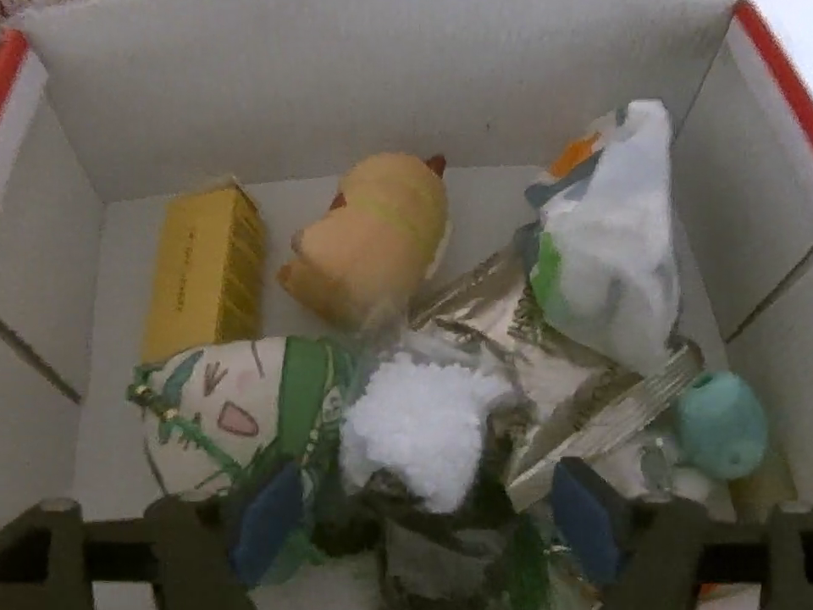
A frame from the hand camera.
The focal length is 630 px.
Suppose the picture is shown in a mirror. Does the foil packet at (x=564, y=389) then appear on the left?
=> Yes.
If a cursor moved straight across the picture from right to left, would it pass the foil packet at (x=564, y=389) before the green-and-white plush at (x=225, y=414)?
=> Yes.
